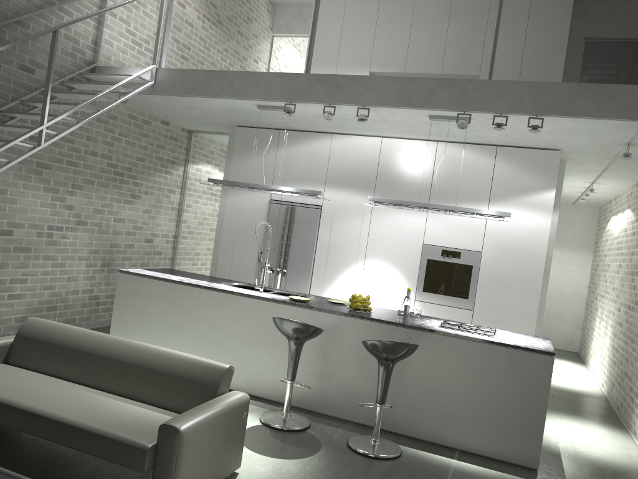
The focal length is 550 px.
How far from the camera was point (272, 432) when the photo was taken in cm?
453

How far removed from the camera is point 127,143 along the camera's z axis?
24.4 ft

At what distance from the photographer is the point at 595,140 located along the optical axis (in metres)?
5.61

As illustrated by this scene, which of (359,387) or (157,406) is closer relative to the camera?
(157,406)

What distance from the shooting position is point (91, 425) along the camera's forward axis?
3.12 meters

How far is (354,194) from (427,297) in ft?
5.24

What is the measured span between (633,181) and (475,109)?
3.88m

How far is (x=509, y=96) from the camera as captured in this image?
16.6ft

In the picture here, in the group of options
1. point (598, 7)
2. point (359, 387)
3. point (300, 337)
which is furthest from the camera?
point (598, 7)

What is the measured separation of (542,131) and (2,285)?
588cm

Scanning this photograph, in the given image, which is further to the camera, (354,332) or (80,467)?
(354,332)

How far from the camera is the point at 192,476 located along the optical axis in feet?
10.2

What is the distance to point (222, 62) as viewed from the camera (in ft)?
30.6

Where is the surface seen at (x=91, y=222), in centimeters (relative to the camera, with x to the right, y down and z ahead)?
(-289, -21, 704)

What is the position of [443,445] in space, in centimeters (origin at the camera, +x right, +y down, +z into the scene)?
(107, 176, 475)

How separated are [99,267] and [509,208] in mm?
5233

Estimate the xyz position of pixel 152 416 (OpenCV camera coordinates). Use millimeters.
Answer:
(-1030, 1091, 3414)

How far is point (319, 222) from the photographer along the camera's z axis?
725cm

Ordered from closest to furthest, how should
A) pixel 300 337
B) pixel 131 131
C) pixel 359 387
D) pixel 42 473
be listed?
1. pixel 42 473
2. pixel 300 337
3. pixel 359 387
4. pixel 131 131

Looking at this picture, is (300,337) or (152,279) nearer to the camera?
(300,337)

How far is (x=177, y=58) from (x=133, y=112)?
1.30m

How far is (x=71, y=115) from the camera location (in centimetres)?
649

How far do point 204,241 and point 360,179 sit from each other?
9.37 feet
